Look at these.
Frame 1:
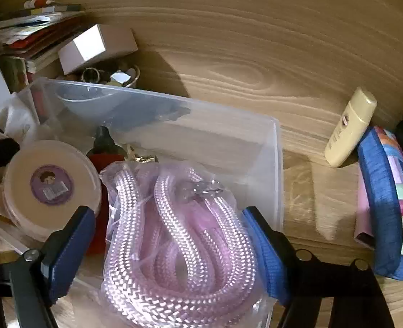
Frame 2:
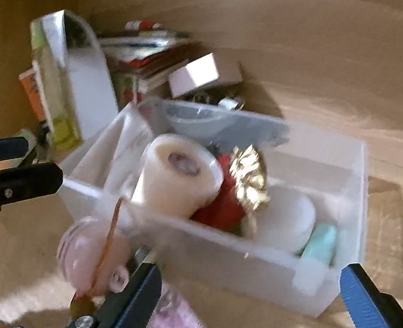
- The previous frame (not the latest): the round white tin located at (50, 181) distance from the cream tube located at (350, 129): 283 millimeters
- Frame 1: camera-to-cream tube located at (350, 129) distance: 210 millimeters
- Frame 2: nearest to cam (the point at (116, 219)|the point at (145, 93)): the point at (116, 219)
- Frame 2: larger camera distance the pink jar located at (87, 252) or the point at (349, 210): the point at (349, 210)
